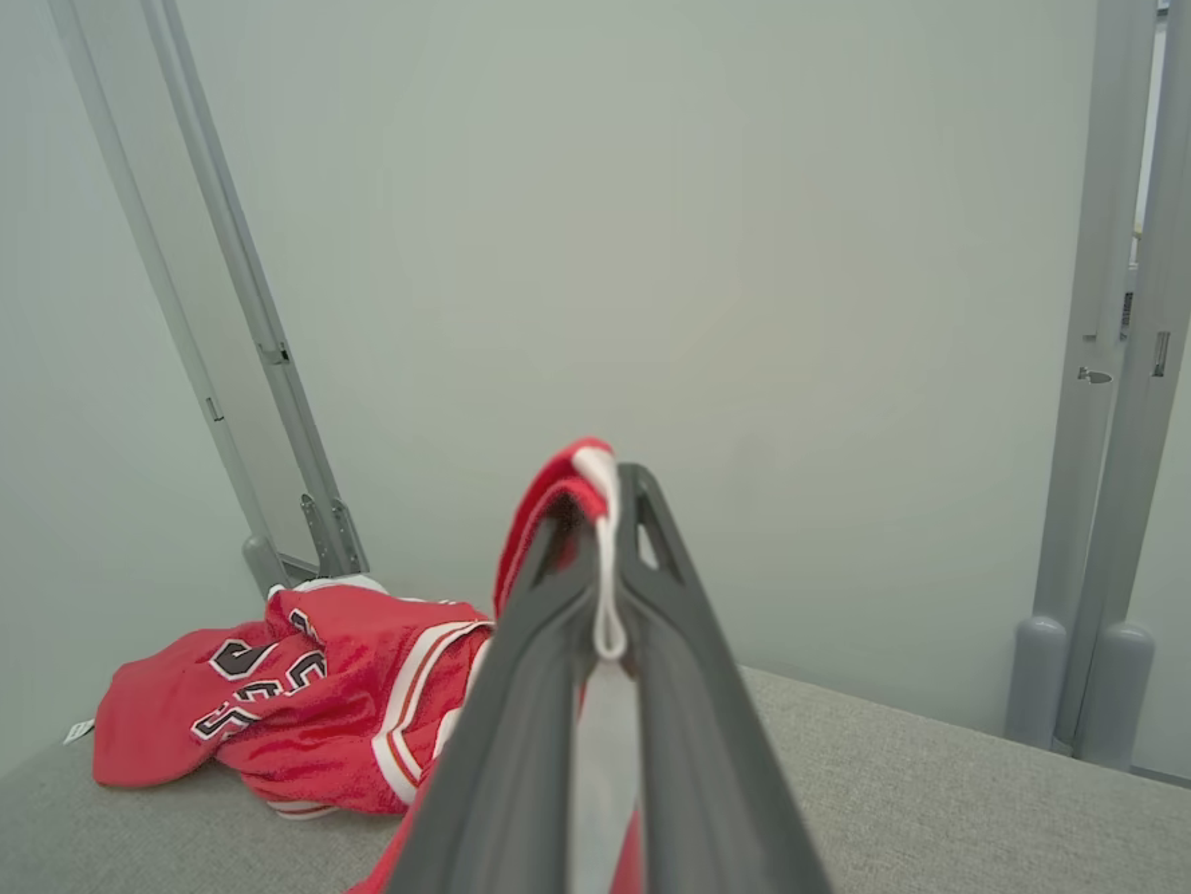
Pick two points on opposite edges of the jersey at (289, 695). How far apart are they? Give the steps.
Actual span ~ 13.0 cm
Endpoints: (270, 804), (309, 582)
Span in pixels = sqrt((309 - 270)**2 + (804 - 582)**2) = 225 px
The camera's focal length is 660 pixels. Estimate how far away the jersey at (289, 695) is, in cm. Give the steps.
Distance from the camera = focal length * actual span / span in pixels = 660 * 13.0 / 225 = 38.1 cm
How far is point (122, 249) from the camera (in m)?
0.77
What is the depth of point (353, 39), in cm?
67.9
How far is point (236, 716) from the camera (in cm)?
36.1
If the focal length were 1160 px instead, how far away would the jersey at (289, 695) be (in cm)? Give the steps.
Distance from the camera = focal length * actual span / span in pixels = 1160 * 13.0 / 225 = 67.0 cm
